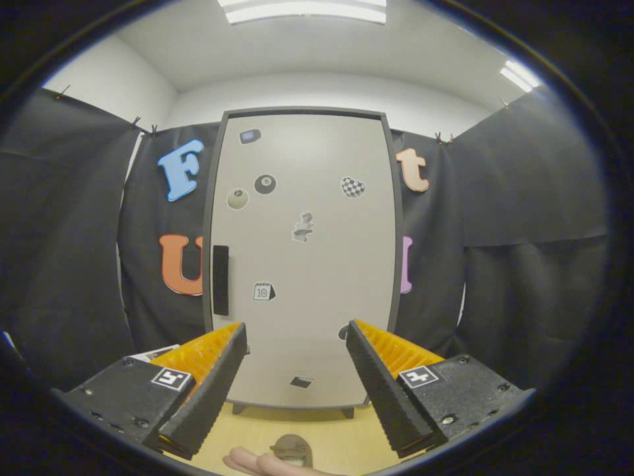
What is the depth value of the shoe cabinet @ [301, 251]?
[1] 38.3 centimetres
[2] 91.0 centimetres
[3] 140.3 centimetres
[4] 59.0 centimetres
[1]
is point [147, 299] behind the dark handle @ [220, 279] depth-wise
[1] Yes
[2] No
[1]
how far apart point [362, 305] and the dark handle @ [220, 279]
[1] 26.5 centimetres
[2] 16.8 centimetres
[1]
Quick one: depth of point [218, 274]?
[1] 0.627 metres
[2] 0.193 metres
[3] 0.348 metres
[3]
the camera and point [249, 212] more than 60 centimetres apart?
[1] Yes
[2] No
[2]
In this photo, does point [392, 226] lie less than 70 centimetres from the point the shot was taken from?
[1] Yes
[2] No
[1]
